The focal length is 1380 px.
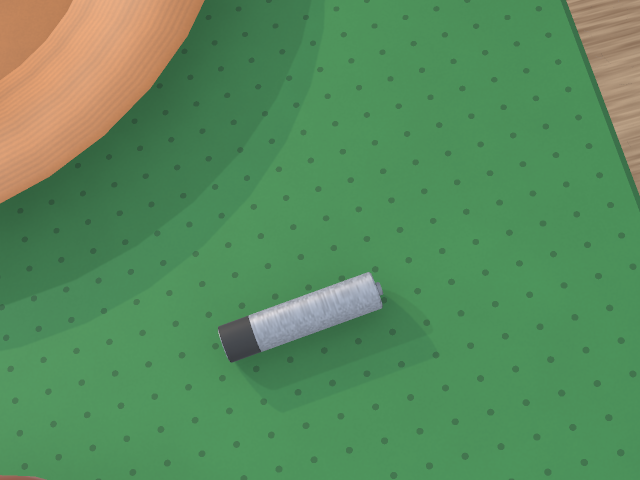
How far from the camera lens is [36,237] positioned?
0.40 m

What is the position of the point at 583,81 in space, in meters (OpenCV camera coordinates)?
(0.076, -0.045, 0.397)

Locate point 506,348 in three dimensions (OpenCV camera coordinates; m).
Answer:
(0.050, 0.029, 0.368)

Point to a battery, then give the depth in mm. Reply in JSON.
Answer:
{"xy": [300, 317], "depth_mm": 369}

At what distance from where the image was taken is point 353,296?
0.37 metres

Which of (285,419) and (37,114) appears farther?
(37,114)

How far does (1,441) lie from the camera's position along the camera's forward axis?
37.7cm

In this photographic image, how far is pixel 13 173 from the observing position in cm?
39.1

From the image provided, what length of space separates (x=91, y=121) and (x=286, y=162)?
0.06 meters

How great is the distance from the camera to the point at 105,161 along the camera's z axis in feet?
1.34

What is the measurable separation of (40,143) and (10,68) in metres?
0.04

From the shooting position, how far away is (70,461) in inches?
14.65

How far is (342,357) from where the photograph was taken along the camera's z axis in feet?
1.22

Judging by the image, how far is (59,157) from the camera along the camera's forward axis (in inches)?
15.35

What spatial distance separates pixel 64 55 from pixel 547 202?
0.493 feet

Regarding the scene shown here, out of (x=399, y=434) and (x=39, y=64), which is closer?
(x=399, y=434)

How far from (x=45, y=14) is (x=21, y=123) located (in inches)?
1.70
